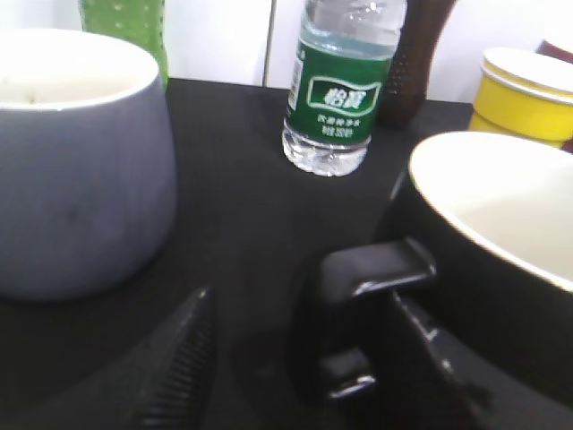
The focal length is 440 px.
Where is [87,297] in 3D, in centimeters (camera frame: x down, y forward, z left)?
(3.8, 17.2, 7.7)

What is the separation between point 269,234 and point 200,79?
22.8 cm

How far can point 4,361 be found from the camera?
0.147 meters

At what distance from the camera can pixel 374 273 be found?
0.112 m

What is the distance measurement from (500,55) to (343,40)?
11.8cm

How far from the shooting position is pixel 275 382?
156 mm

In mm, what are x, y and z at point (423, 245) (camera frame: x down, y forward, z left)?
(12, 123, -38)

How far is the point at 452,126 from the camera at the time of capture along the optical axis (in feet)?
1.285

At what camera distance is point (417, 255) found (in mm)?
120

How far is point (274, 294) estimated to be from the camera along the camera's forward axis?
0.191 metres

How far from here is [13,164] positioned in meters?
0.131

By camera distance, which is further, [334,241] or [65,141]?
[334,241]

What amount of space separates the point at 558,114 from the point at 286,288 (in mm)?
183

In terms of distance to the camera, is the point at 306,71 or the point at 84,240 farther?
the point at 306,71

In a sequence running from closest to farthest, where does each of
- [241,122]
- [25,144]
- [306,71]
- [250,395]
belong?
[25,144] → [250,395] → [306,71] → [241,122]

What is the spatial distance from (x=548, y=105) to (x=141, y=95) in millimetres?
218

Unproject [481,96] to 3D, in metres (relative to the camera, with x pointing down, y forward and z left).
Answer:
(-0.064, 0.275, -0.120)

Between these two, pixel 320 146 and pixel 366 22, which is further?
pixel 320 146

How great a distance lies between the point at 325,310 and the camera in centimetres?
11.2

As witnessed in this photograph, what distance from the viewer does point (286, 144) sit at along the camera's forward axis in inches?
11.57

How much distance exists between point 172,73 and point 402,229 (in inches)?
12.50

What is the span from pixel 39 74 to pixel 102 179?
71 millimetres

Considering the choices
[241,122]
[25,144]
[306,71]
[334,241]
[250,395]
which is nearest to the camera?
[25,144]
